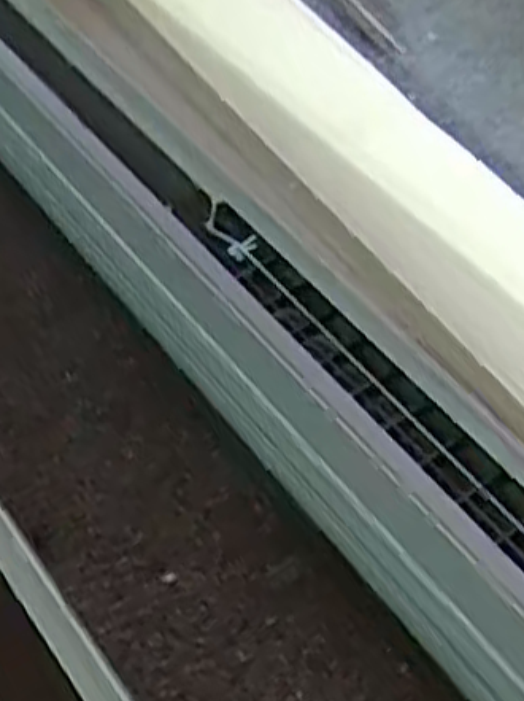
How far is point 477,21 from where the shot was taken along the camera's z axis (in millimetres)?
577

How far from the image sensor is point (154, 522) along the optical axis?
39.3 centimetres

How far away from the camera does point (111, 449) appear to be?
41.6cm

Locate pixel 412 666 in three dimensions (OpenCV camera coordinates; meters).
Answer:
(0.051, 0.107, 0.346)

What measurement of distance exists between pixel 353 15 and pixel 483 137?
12.8 cm

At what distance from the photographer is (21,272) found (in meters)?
0.48

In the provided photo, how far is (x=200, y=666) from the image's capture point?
35.8 cm

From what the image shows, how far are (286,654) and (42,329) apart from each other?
0.19 m

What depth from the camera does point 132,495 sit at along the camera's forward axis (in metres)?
0.40

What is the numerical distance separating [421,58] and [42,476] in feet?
1.02

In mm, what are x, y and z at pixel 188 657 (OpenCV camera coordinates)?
(-26, 108, 360)

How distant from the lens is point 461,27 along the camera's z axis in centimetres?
57.4

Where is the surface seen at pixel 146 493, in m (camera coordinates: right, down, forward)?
(-0.045, 0.056, 0.402)

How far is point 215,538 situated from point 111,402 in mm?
80

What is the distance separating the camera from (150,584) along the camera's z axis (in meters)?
0.38

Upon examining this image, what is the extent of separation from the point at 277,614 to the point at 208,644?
1.04 inches

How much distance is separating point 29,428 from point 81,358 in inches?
1.55

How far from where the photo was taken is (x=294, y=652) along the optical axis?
35.5 centimetres
